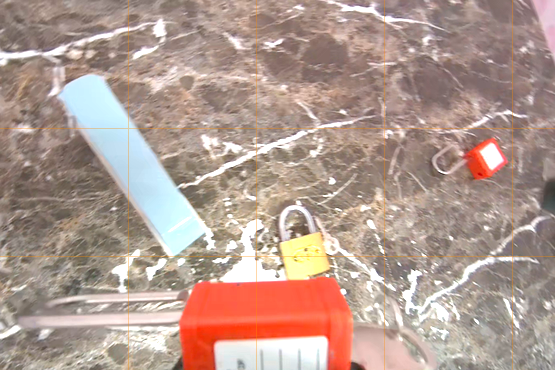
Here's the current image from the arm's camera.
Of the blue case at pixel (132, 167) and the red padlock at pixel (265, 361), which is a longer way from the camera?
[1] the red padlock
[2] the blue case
[2]
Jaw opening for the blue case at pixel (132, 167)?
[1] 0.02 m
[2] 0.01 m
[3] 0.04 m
[3]
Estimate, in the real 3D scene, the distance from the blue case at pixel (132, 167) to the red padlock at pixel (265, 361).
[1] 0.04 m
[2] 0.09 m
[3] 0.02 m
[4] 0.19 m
[4]
